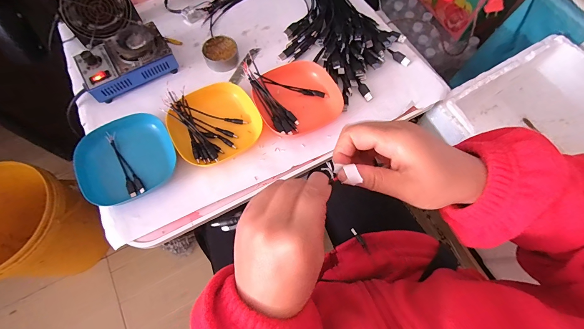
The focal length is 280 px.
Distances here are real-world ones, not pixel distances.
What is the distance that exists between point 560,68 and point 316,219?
724 millimetres

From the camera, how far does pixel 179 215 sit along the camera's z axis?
0.414 meters

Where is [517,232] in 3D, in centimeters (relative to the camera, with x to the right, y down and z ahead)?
(18.5, 5.6, 23.0)

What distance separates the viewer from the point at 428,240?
0.431 m

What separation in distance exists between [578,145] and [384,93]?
511 mm

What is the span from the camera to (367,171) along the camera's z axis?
9.43 inches

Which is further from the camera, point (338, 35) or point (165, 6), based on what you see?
point (165, 6)

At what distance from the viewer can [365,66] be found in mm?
513

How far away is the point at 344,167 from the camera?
0.800ft

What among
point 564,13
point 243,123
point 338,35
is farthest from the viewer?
point 564,13

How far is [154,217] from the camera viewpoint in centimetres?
41.2

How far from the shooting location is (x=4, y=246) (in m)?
0.778

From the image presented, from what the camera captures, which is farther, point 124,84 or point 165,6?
point 165,6

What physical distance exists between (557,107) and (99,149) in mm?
940

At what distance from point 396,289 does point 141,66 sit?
51.3cm

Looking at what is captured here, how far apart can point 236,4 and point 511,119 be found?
740 mm

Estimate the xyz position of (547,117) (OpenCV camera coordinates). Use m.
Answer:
(0.610, -0.112, 0.670)

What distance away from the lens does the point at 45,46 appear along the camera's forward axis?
0.611m

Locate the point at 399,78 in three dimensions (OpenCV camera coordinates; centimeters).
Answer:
(20.0, -16.0, 52.2)

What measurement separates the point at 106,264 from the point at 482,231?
1.000 metres

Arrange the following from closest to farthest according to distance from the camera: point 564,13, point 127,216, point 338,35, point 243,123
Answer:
point 127,216 → point 243,123 → point 338,35 → point 564,13

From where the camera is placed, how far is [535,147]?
23.2 cm
